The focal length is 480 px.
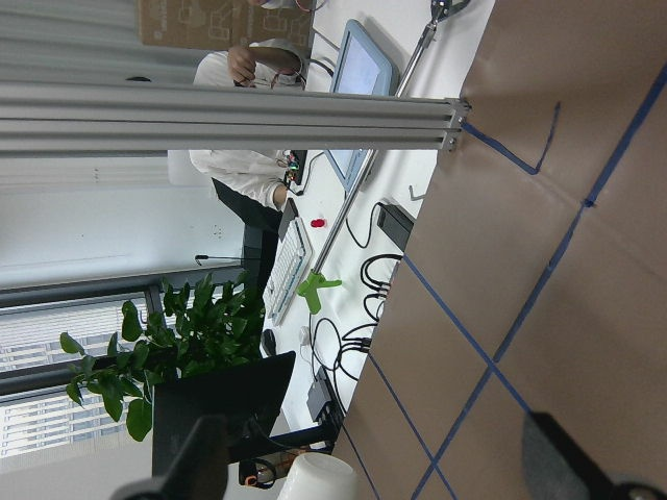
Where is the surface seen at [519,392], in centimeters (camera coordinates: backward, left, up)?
(-60.0, -22.7, -17.6)

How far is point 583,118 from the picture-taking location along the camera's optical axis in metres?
0.488

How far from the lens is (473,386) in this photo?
0.675m

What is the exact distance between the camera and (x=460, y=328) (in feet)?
2.265

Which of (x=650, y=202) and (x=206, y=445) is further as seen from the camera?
(x=650, y=202)

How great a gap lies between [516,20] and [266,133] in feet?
1.026

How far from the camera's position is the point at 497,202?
603 millimetres

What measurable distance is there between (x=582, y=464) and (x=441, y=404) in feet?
2.194

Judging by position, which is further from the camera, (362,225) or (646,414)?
(362,225)

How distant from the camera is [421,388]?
2.589 ft

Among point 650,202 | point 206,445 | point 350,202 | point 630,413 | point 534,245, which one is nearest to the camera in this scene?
point 206,445

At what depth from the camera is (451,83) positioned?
0.767 meters

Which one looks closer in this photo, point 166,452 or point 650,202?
point 650,202

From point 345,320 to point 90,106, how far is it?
0.834 metres

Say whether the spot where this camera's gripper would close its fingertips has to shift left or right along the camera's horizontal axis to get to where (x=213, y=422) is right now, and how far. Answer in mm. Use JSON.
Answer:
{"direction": "left", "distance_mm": 48}

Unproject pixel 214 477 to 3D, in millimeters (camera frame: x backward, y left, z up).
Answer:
(-130, 33, -61)

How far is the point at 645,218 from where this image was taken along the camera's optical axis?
0.442m

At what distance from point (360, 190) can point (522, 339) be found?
559 millimetres

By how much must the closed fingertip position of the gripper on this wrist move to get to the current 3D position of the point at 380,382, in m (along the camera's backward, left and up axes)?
(-0.747, -0.073, -0.191)

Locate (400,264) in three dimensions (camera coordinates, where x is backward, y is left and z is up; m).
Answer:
(-0.808, -0.108, -0.023)

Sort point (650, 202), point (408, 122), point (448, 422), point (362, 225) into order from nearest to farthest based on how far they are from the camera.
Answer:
point (650, 202), point (408, 122), point (448, 422), point (362, 225)

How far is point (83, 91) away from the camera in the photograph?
439 millimetres

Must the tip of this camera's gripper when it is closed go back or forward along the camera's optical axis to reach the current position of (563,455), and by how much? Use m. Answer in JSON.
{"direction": "back", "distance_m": 0.042}

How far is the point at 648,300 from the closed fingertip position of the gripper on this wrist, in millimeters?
398

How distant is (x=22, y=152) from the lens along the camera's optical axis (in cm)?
43.9

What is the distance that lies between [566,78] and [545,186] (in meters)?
0.114

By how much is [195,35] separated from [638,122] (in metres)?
2.739
